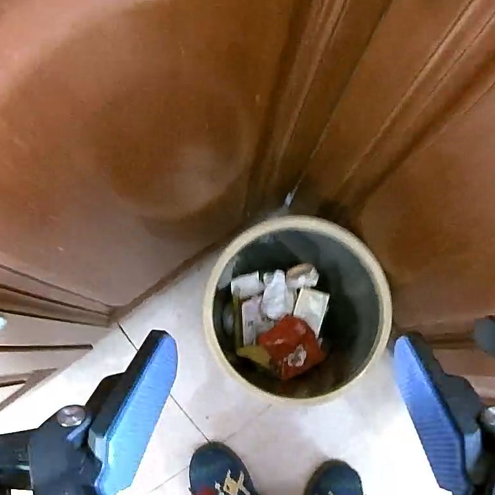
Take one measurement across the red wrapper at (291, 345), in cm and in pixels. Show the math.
Physical size ≈ 7.2 cm
Endpoints: (270, 359), (312, 332)
Size in pixels = √((312 − 270)² + (359 − 332)²) = 50 px
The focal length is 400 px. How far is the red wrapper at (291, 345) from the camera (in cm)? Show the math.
Depth = focal length × physical size ÷ size in pixels = 400 × 7.2 ÷ 50 = 57.6 cm
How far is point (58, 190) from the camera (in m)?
0.201
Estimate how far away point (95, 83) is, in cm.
14.8
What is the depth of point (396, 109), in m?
0.325
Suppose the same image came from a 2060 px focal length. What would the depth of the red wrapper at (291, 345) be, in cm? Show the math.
Depth = focal length × physical size ÷ size in pixels = 2060 × 7.2 ÷ 50 = 296.6 cm
